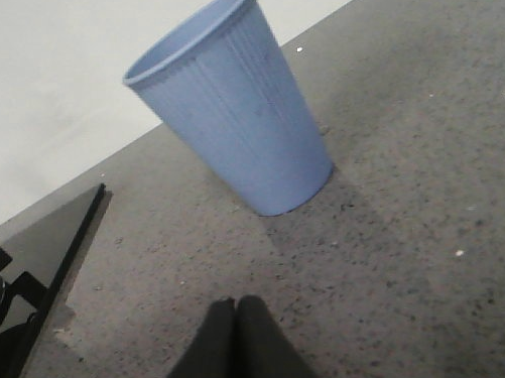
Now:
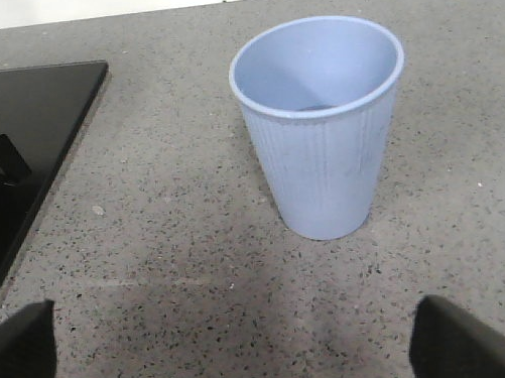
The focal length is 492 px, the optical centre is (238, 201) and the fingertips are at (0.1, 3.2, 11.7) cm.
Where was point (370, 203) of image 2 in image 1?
[326, 155]
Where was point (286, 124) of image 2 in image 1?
[166, 78]
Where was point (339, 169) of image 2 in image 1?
[246, 109]
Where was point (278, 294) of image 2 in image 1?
[259, 270]
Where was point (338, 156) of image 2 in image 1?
[236, 94]
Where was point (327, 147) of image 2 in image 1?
[216, 87]
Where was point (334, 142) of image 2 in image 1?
[219, 78]
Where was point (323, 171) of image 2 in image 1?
[232, 118]
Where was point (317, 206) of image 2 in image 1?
[258, 165]
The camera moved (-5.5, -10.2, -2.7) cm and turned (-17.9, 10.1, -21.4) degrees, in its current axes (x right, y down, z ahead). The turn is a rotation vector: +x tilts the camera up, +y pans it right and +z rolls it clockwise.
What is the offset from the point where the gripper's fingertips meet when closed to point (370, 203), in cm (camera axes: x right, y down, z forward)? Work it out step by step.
Same point in image 1: (326, 155)
Lens distortion: small
Without the rotation = (326, 155) rotated by (17.9, -10.1, 21.4) degrees = (284, 18)
Parallax in y = 18 - 203 = -185 px
Pixels from centre = 18 - 201 = -183 px
Depth = (focal length * move down - pixels from centre * move ahead) / parallax = (492 * (-10.2) - (-183) * (-2.7)) / (-185) = (-5018.4 - 494.1) / (-185) = -5512.5 / (-185) = 29.8 cm
Right of the camera = (x - centre x) * depth / focal length = (370 - 238) * 29.8 / 492 = 8.0 cm
Down from the camera = (y - centre y) * depth / focal length = (203 - 201) * 29.8 / 492 = 0.1 cm
From the fingertips = (right, down, depth) - fingertips = (8.0, 0.1, 29.8) - (0.1, 3.2, 11.7) = (7.9, -3.1, 18.1) cm
Between the fingers? no
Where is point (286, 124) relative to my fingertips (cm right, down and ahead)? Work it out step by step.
Same point in image 1: (166, 78)
Lens distortion: small
Without the rotation = (166, 78) rotated by (17.9, -10.1, 21.4) degrees = (150, -152)
Parallax in y = -152 - 124 = -276 px
Pixels from centre = -152 - 201 = -353 px
Depth = (focal length * move down - pixels from centre * move ahead) / parallax = (492 * (-10.2) - (-353) * (-2.7)) / (-276) = (-5018.4 - 953.1) / (-276) = -5971.5 / (-276) = 21.6 cm
Right of the camera = (x - centre x) * depth / focal length = (286 - 238) * 21.6 / 492 = 2.1 cm
Down from the camera = (y - centre y) * depth / focal length = (124 - 201) * 21.6 / 492 = -3.4 cm
From the fingertips = (right, down, depth) - fingertips = (2.1, -3.4, 21.6) - (0.1, 3.2, 11.7) = (2.0, -6.6, 9.9) cm
Between the fingers? no
